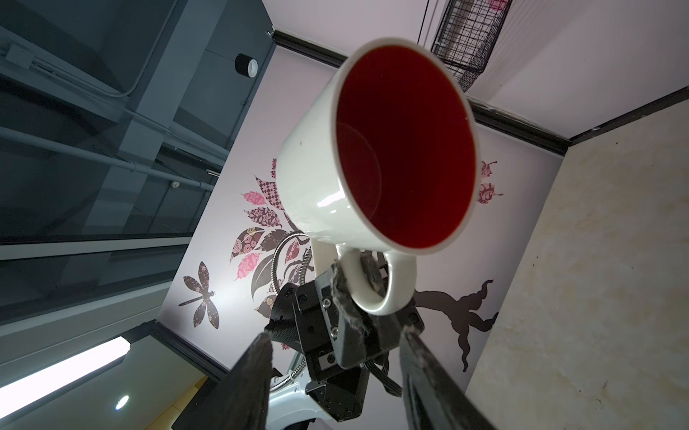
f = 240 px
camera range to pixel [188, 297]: 82.5 cm
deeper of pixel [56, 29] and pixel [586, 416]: Pixel [56, 29]
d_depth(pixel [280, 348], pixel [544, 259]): 19.9 cm
